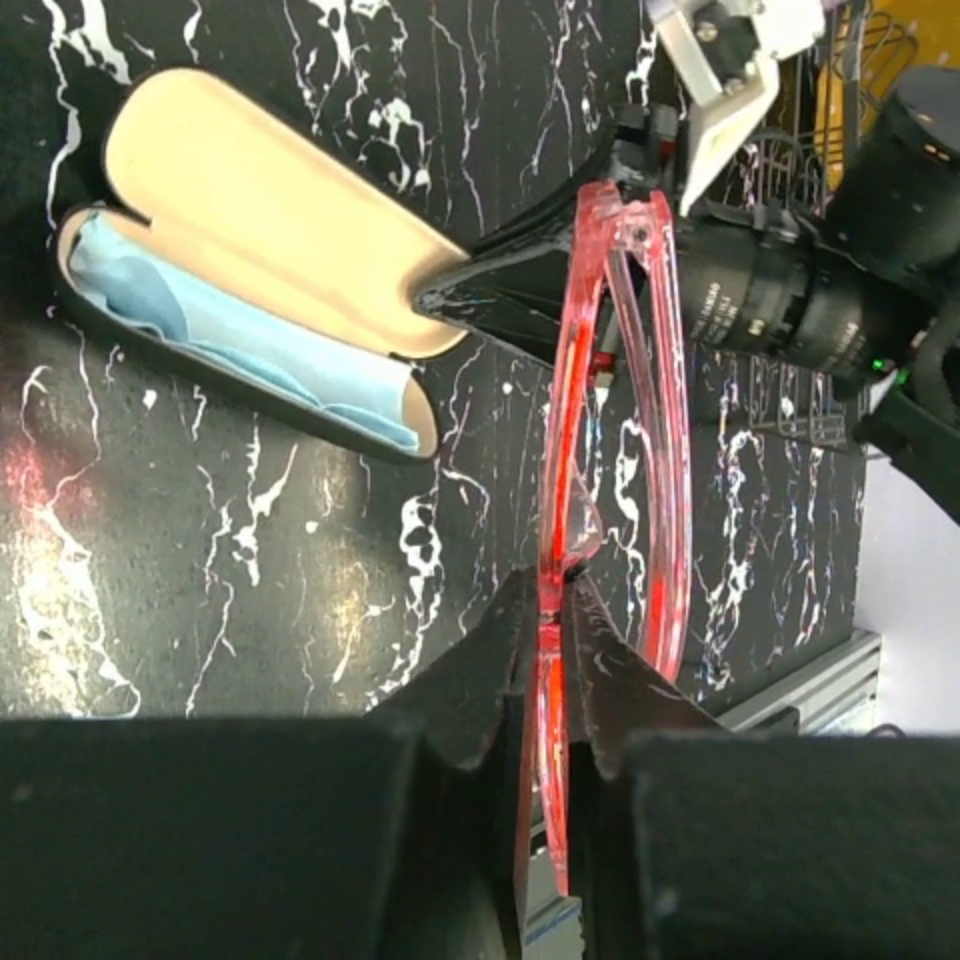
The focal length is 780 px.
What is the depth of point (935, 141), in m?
0.243
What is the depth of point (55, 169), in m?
0.270
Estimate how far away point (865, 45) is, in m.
0.584
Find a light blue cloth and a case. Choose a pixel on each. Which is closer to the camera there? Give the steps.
Light blue cloth: pixel (351, 385), depth ≈ 33.0 cm
Case: pixel (231, 199), depth ≈ 28.6 cm
Depths: 28.6 < 33.0
Answer: case
